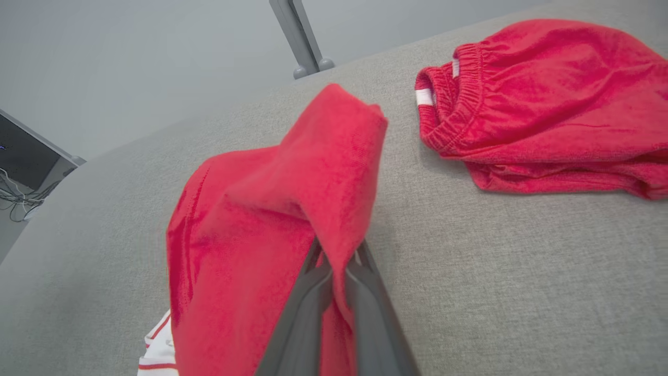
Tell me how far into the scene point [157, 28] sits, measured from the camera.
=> From the viewpoint of this photo, point [157, 28] is 59.2 cm away.
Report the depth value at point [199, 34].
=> In this image, the depth of point [199, 34] is roughly 60.5 cm.
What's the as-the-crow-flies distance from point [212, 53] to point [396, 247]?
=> The Euclidean distance from point [212, 53] to point [396, 247] measures 71.3 cm.
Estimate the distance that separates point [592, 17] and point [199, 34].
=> The estimated distance from point [199, 34] to point [592, 17] is 72.8 cm.
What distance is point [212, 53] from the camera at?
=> Point [212, 53] sits 64.1 cm from the camera.
